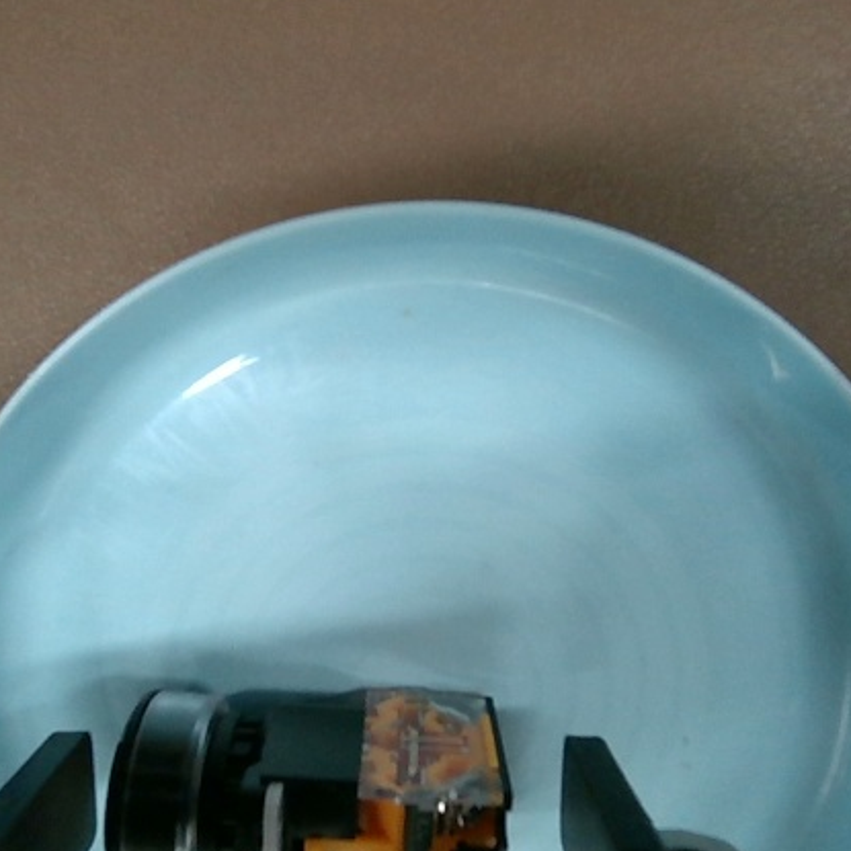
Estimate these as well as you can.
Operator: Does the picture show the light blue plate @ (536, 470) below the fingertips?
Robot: No
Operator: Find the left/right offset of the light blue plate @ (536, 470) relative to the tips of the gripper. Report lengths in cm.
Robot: Right: 3.9 cm
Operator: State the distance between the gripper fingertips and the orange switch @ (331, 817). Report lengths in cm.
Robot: ~3.8 cm
